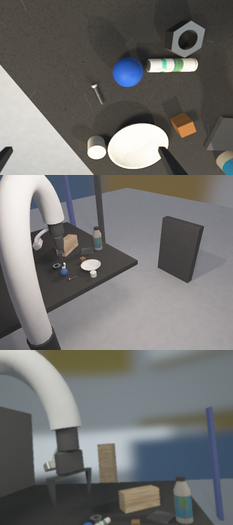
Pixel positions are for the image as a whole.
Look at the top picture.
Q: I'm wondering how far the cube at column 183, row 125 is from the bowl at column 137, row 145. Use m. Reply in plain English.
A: Taking depth into account, the bowl at column 137, row 145 and the cube at column 183, row 125 are 0.090 metres apart.
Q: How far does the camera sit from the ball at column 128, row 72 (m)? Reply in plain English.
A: The estimated depth of the ball at column 128, row 72 from the camera is 0.178 metres.
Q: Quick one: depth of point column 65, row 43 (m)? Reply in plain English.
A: Point column 65, row 43 appears at a camera distance of 0.185 metres.
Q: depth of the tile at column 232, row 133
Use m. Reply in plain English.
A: The tile at column 232, row 133 has a depth from the camera of 0.301 metres.
